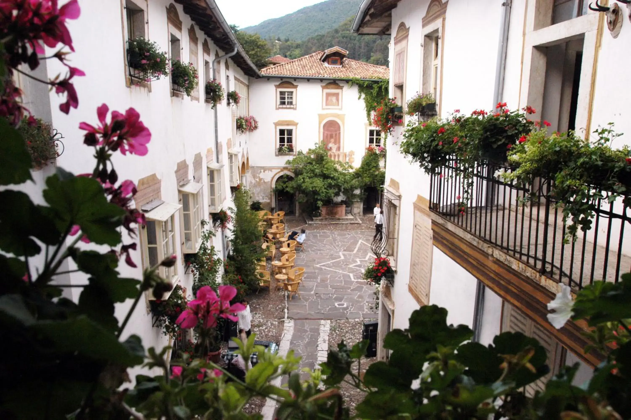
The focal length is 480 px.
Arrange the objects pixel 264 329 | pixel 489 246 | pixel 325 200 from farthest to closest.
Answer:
pixel 325 200 → pixel 264 329 → pixel 489 246

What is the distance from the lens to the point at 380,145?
26547mm

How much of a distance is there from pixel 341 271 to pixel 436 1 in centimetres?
1129

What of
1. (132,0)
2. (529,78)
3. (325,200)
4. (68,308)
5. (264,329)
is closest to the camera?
(68,308)

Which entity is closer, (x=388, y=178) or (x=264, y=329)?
(x=388, y=178)

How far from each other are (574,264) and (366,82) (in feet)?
71.7

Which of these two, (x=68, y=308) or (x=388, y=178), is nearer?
(x=68, y=308)

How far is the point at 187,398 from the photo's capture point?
109 cm

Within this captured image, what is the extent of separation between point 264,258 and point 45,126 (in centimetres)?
1231

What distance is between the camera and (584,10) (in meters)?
4.75

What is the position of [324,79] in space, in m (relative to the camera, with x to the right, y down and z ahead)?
(0.46, -7.06, 25.95)

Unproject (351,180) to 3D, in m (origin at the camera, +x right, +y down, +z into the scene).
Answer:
(1.97, -1.60, 25.84)

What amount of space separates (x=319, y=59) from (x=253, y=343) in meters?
28.5

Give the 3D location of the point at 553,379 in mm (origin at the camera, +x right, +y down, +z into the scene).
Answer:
(486, 345, 977)

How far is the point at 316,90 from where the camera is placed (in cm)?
2619

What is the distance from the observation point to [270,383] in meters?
1.14

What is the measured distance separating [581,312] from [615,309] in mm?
67

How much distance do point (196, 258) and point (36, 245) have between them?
28.7 feet

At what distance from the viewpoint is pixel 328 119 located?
86.3 ft

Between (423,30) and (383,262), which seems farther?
(383,262)

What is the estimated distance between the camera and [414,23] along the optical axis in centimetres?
898

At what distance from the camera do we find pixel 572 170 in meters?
3.43

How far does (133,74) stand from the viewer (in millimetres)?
6672
